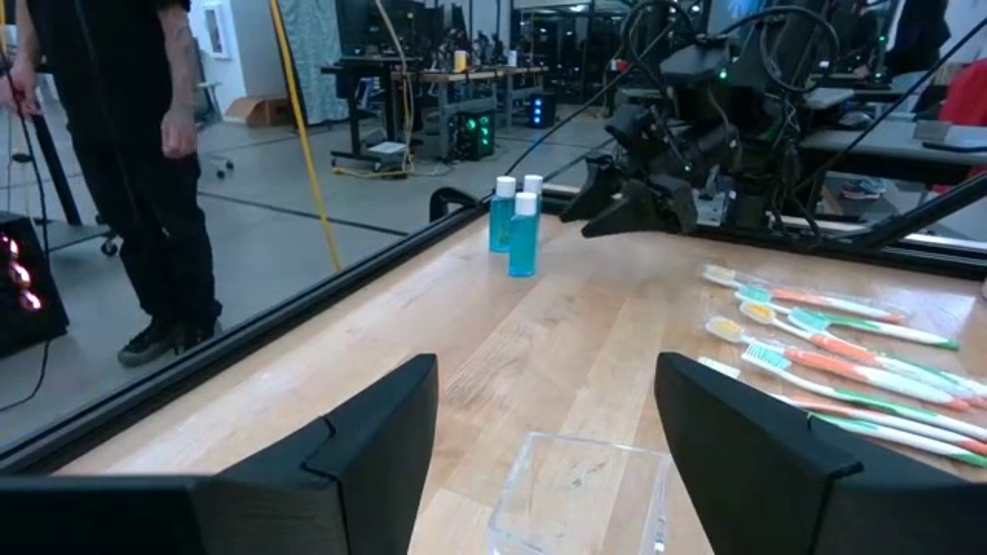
Please say distance from gripper finger tip until the round white cap at (526,205).
(A) 7.7 inches
(B) 16.8 inches
Answer: B
